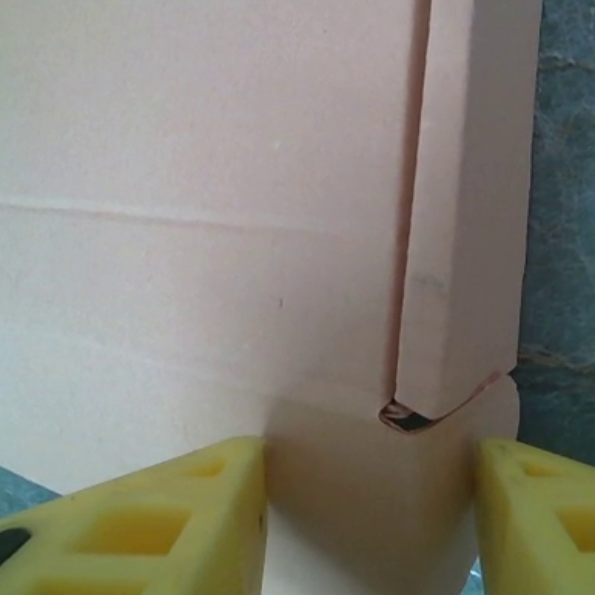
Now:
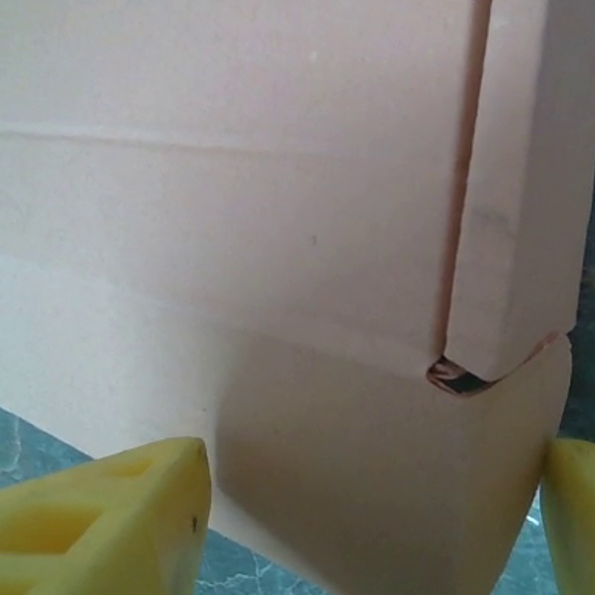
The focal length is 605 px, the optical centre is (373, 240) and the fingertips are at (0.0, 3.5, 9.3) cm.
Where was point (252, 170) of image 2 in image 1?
[226, 241]
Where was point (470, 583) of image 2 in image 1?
out of view
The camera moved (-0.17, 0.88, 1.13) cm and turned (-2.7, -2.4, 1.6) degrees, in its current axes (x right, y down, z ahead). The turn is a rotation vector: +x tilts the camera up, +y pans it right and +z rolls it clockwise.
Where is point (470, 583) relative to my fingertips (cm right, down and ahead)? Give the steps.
Match in image 1: out of view, so can't triangulate
Estimated depth ≈ 8.2 cm
Right of the camera = (x − centre x) × depth ÷ focal length = (470 − 373) × 8.2 ÷ 605 = 1.3 cm
Down from the camera = (y − centre y) × depth ÷ focal length = (583 − 240) × 8.2 ÷ 605 = 4.6 cm
From the fingertips = (right, down, depth) − fingertips = (1.3, 4.6, 8.2) − (0.0, 3.5, 9.3) = (1.3, 1.1, -1.1) cm
Would closing now pinch that exact spot? yes
